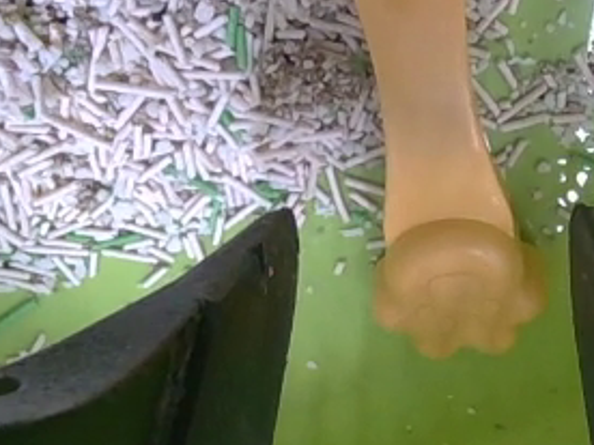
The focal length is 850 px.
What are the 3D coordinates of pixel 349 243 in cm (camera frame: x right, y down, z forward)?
(1.3, 0.5, 20.4)

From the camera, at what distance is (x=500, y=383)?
228 mm

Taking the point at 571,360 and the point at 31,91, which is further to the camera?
the point at 571,360

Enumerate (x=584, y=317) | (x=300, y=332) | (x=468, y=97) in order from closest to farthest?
1. (x=584, y=317)
2. (x=468, y=97)
3. (x=300, y=332)

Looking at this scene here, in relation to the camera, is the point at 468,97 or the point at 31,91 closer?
the point at 468,97

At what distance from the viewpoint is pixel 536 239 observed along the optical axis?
0.658ft

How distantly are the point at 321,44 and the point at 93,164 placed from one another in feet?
0.186

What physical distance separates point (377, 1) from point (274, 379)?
6.4 cm

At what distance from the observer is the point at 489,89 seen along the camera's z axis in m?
0.179

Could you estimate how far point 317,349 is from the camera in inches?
8.79

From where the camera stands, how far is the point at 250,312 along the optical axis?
4.54 inches

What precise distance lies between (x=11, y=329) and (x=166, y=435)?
15.4 centimetres

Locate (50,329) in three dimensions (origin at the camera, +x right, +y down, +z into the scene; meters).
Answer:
(-0.059, 0.026, 0.224)

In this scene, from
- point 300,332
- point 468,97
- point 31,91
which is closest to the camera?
point 468,97

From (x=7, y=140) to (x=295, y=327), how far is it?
3.19 inches

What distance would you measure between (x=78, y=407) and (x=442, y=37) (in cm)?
10.0

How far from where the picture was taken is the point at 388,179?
17.8cm

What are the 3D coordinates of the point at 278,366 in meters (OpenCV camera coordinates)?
(-0.002, 0.022, 0.139)

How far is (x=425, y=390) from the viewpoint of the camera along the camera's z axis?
0.230m

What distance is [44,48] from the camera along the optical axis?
0.171m

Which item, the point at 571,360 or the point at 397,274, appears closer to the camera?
the point at 397,274

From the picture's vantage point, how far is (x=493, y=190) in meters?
0.175

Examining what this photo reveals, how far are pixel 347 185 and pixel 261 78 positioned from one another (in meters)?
0.034
